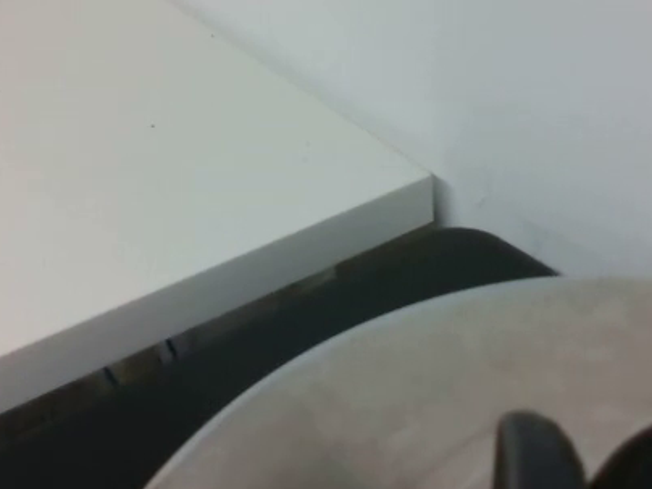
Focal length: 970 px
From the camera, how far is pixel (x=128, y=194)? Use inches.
around 21.9 in
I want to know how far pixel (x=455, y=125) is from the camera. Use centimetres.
around 51.4 cm
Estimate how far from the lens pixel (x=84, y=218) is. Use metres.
around 0.542 m
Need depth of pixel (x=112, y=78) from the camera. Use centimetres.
around 67.6 cm
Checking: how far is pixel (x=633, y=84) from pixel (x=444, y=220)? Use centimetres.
around 17.9 cm
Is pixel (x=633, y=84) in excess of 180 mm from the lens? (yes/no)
yes
